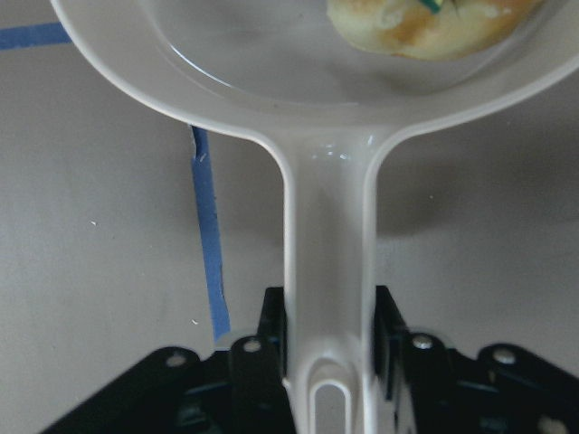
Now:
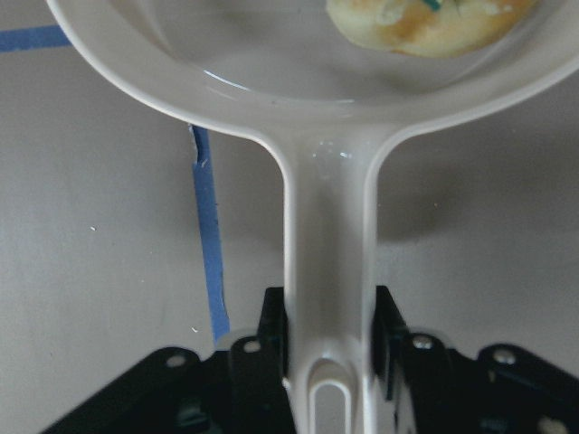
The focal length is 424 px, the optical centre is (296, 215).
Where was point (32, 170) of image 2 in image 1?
[33, 166]
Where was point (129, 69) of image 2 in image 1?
[127, 64]
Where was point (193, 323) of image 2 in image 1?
[193, 315]
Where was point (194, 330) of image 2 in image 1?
[195, 322]
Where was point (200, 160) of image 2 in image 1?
[199, 155]
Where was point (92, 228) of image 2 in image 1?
[93, 222]
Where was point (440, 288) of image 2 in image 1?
[436, 280]
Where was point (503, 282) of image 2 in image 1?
[499, 273]
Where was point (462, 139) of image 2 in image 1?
[458, 132]
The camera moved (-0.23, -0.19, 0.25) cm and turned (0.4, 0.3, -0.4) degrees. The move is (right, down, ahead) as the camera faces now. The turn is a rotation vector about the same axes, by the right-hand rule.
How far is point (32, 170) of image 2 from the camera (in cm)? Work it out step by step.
In image 1: (33, 166)
Lens distortion: small
Corrected for the turn = (33, 166) rotated by (-0.4, -0.3, 0.4) degrees = (30, 167)
Parallax in y = 167 - 170 = -3 px, too small to triangulate
Estimated depth ≈ 21.8 cm
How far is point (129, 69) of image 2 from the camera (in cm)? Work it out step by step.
In image 1: (127, 64)
Lens distortion: small
Corrected for the turn = (127, 64) rotated by (-0.4, -0.3, 0.4) degrees = (126, 66)
Parallax in x = 126 - 129 = -3 px, too small to triangulate
Estimated depth ≈ 15.9 cm
